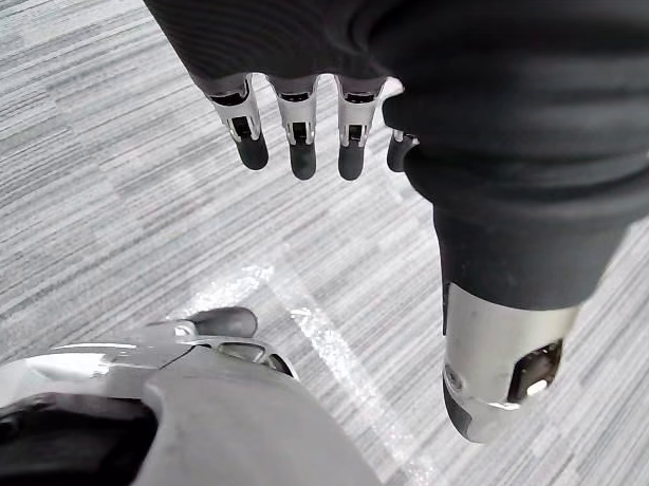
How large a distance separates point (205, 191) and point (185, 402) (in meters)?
0.481

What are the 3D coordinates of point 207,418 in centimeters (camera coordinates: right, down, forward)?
(-4.8, 7.3, 13.1)

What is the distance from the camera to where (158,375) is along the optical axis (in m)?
0.160

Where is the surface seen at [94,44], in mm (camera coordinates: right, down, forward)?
(-393, -338, 568)

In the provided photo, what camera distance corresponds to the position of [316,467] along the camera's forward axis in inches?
5.19

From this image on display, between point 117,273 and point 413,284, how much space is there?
53.2cm

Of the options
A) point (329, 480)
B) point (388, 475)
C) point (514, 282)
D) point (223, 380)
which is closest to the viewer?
point (514, 282)

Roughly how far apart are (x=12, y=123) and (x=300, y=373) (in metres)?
0.615

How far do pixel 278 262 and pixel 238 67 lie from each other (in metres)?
0.503

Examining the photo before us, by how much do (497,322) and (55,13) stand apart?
80.8 centimetres

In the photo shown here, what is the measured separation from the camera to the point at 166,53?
596 millimetres

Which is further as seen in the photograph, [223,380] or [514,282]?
[223,380]

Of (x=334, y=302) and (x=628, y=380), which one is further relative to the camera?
(x=628, y=380)

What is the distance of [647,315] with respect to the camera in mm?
831

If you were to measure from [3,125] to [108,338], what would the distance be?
37.1 centimetres

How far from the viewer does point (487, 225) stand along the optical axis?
6.0 cm

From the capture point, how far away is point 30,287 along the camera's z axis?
48.5cm

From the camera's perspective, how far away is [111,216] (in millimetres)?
528

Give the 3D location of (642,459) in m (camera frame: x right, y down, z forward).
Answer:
(0.815, 0.554, 0.756)

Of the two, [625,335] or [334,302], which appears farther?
[625,335]

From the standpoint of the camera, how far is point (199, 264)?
0.547 m

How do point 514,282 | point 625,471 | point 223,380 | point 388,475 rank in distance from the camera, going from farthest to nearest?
point 625,471
point 388,475
point 223,380
point 514,282

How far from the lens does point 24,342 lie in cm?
46.7
